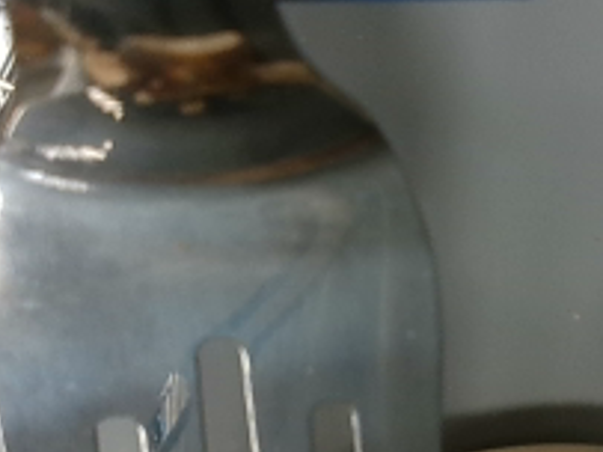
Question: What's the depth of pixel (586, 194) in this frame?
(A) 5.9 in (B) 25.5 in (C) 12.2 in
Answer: A

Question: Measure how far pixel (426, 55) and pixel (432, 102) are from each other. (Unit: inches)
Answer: 0.3 in

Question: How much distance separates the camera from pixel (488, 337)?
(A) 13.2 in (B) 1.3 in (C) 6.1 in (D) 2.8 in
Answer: C

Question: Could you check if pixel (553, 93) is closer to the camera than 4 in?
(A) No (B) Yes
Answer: A

